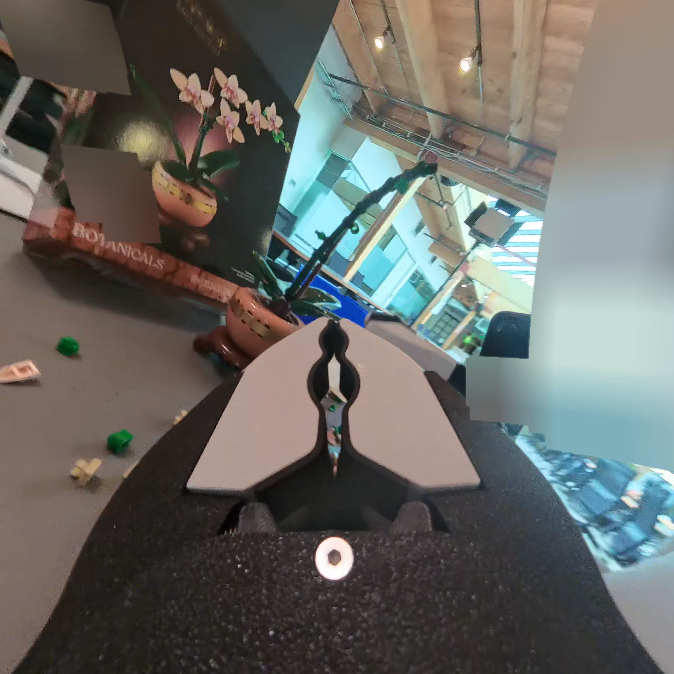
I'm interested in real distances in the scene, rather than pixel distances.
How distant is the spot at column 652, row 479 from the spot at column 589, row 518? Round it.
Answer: ~30 inches
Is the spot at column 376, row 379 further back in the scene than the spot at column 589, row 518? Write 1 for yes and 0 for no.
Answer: 0
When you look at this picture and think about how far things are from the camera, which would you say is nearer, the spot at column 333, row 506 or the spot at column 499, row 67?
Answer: the spot at column 333, row 506
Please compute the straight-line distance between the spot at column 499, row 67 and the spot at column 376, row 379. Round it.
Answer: ~175 inches
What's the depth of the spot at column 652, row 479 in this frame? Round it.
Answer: ~130 inches
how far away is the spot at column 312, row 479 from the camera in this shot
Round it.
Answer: ~3 inches
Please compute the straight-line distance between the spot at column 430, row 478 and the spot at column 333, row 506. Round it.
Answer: ~5 inches
